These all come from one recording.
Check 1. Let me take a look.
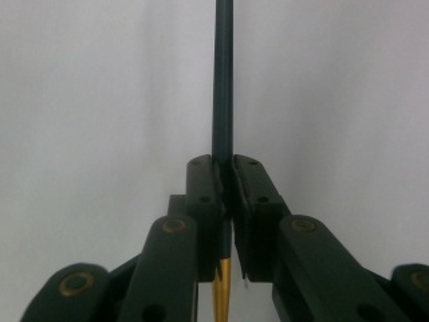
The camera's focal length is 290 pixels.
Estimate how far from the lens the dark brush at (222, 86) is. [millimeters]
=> 88
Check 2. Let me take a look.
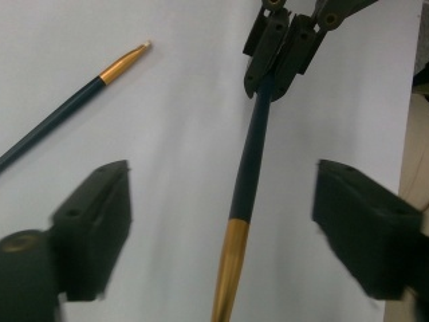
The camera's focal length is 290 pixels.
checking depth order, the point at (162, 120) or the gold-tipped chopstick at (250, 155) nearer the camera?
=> gold-tipped chopstick at (250, 155)
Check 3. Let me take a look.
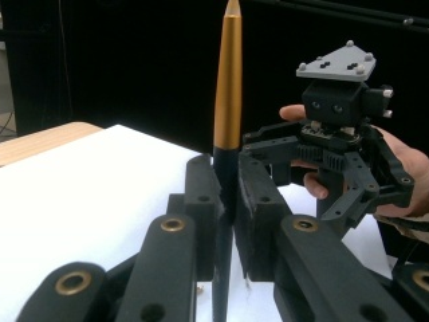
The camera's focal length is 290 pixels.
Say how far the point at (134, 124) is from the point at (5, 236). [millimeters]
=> 1219
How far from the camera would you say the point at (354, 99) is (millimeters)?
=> 230
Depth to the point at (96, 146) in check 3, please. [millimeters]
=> 482
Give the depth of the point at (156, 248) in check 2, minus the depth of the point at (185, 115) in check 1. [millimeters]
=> 31
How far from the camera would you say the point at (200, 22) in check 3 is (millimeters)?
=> 1155
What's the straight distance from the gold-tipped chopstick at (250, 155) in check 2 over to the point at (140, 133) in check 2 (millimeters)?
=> 89
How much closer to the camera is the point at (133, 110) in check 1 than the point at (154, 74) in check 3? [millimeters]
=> 1170
